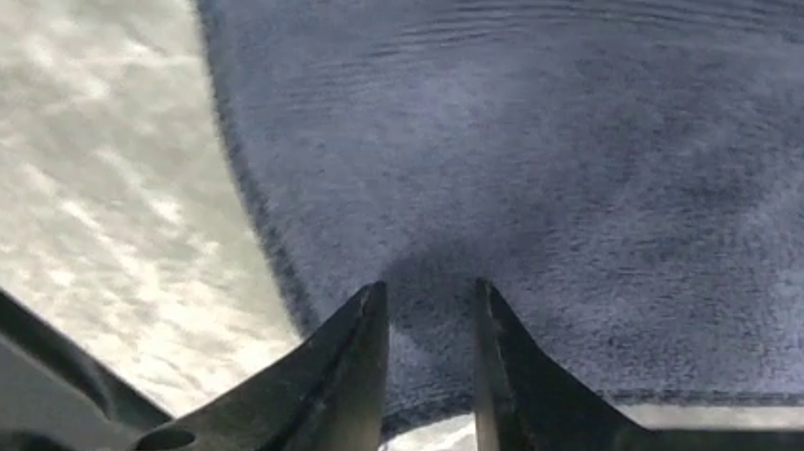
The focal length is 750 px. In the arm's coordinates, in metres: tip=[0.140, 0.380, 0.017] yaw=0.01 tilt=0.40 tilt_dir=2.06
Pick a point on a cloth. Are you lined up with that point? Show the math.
Cloth: at (657, 42)
Spot straight below the gripper: (434, 285)
Gap right in the image ~ 0.038 m
Gap up in the image ~ 0.054 m
Image right, in the arm's axes = (cos(yaw), sin(yaw)) = (cos(0.01), sin(0.01)) = (1.000, 0.010)
Image up, in the arm's axes = (-sin(yaw), cos(yaw)) = (-0.010, 1.000)
Move = gap right * image right + gap up * image up = 0.038 * (1.000, 0.010) + 0.054 * (-0.010, 1.000) = (0.037, 0.054) m
New position = tip + move = (0.140, 0.380) + (0.037, 0.054) = (0.177, 0.434) m
Length of the move = sqrt(0.037**2 + 0.054**2) = 0.065 m
Lined up (within 0.02 m)? 0.065 >= 0.02, so no
